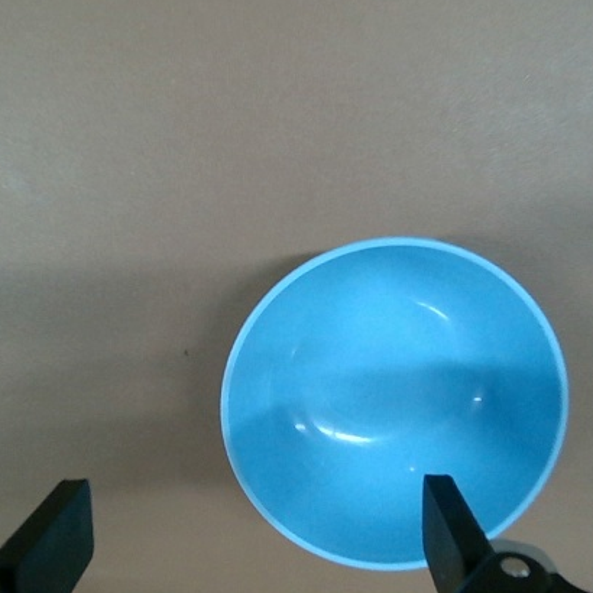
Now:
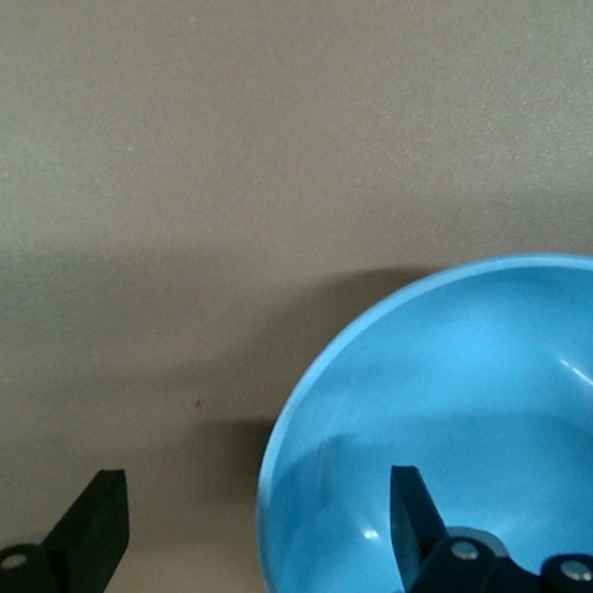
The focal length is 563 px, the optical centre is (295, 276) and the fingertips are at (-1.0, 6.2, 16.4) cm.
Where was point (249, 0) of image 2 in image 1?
[212, 67]
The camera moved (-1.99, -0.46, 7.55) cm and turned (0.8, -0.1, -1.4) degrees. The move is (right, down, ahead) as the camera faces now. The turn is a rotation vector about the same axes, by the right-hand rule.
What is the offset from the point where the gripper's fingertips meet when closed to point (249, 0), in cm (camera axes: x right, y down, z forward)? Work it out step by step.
In image 1: (212, 67)
Lens distortion: small
With the camera's turn undone = (212, 67) rotated by (-0.8, 0.1, 1.4) degrees = (218, 74)
Shift in y = 74 − 0 = 74 px
Pixels from centre = 74 − 276 = -202 px
Depth = (focal length × move down − pixels from centre × move ahead) / shift = (563 × (-0.46) − (-202) × 7.55) / 74 = (-258.98 − (-1525.1)) / 74 = 1266.12 / 74 = 17.1 cm
Right of the camera = (x − centre x) × depth / focal length = (249 − 295) × 17.1 / 563 = -1.4 cm
Down from the camera = (y − centre y) × depth / focal length = (0 − 276) × 17.1 / 563 = -8.4 cm
Offset = (right, down, depth) − fingertips = (-1.4, -8.4, 17.1) − (-1.0, 6.2, 16.4) = (-0.4, -14.6, 0.7) cm
Would closing now pinch that exact spot? no
